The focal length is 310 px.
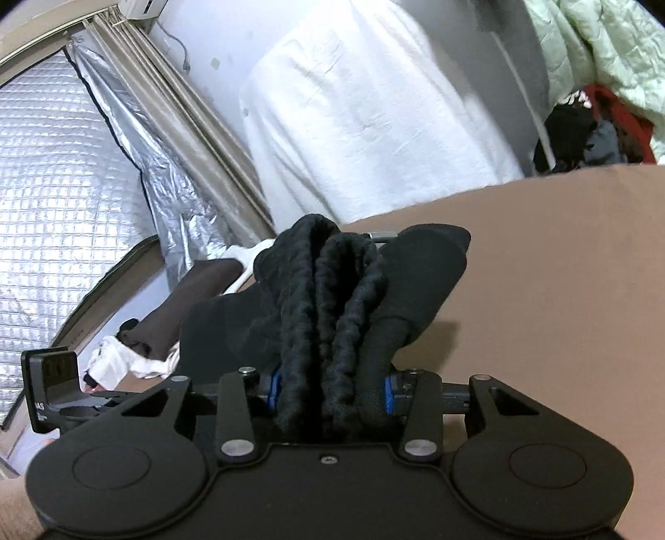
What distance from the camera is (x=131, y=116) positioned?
1.017 metres

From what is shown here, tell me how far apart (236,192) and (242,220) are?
134 millimetres

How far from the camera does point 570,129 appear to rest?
20.10 inches

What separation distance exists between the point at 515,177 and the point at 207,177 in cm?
117.8

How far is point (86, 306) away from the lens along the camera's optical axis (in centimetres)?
100.2

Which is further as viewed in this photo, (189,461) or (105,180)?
(105,180)

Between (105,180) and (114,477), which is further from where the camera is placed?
(105,180)

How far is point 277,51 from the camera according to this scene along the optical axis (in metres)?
0.681

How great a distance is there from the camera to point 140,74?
1.043 metres

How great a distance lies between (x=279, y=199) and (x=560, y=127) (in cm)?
87.2

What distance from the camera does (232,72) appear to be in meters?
1.100

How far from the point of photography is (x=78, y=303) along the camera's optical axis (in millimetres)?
928

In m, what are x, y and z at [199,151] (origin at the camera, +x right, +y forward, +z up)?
(-0.570, 1.184, 0.629)

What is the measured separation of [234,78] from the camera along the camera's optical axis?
1118mm

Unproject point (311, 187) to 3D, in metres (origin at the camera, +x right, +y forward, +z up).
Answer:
(-0.051, 0.864, 0.311)

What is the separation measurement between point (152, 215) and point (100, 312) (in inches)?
18.95

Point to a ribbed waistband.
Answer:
(328,316)

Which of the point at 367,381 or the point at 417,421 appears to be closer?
the point at 417,421
